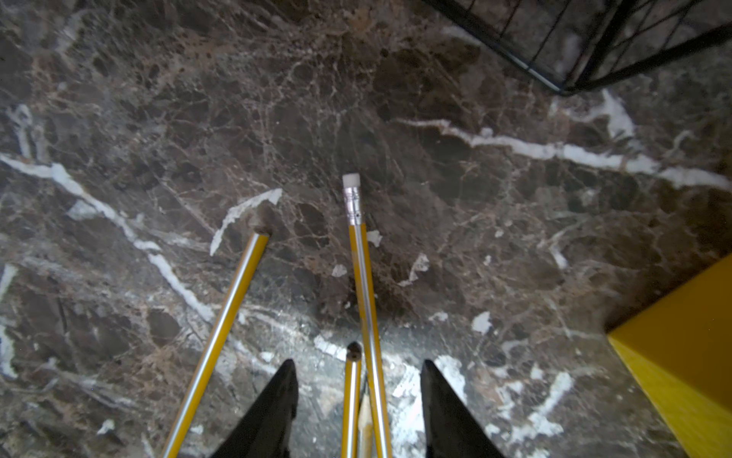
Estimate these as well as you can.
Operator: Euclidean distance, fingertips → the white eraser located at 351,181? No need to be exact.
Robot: Approximately 3 in.
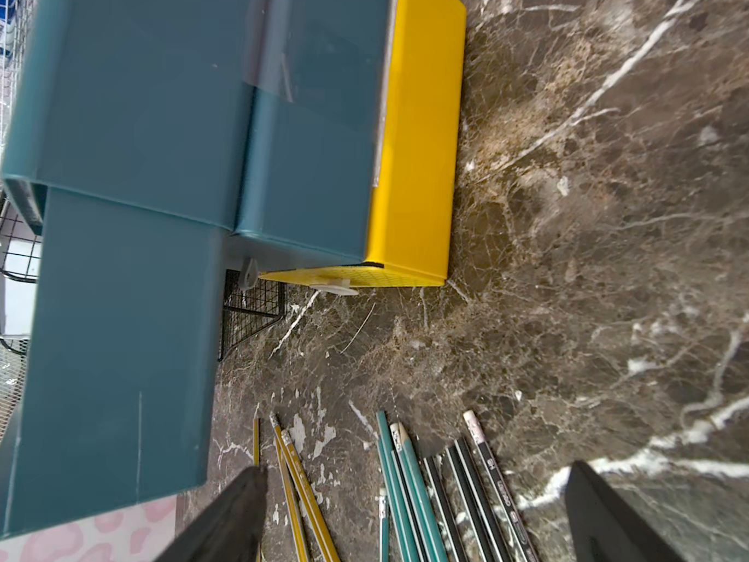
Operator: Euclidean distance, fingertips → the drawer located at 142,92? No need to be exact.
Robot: Approximately 6 in.
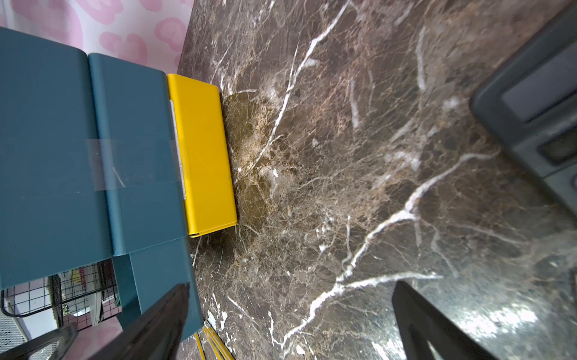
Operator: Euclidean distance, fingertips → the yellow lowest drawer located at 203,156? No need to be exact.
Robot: Approximately 9 in.
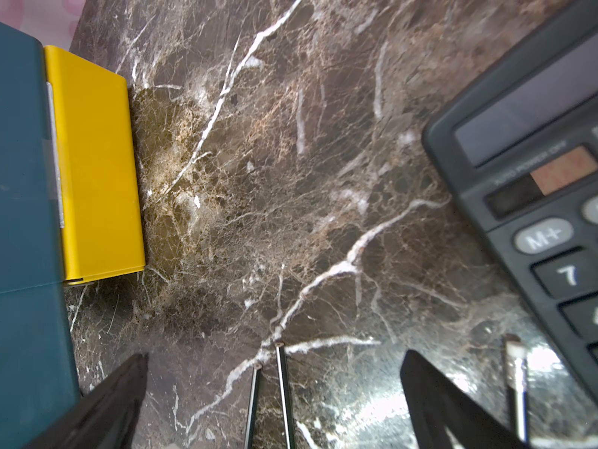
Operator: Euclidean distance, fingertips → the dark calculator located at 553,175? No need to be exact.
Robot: Approximately 5 in.
